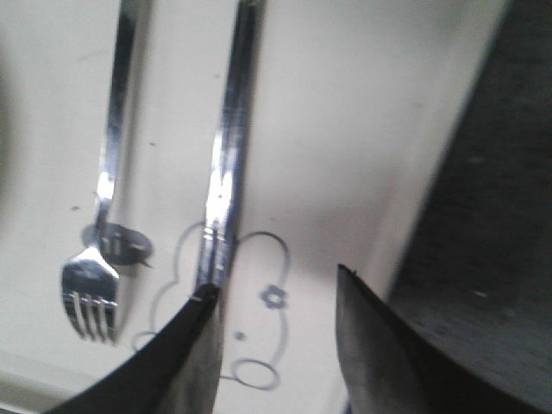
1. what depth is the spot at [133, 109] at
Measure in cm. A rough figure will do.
17 cm
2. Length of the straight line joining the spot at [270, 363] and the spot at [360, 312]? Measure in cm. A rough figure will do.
11 cm
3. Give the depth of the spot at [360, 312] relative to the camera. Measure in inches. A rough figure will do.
4 in
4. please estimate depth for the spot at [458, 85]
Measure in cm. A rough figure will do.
15 cm
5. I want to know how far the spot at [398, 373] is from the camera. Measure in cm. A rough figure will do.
7 cm
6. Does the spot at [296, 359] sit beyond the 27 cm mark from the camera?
no
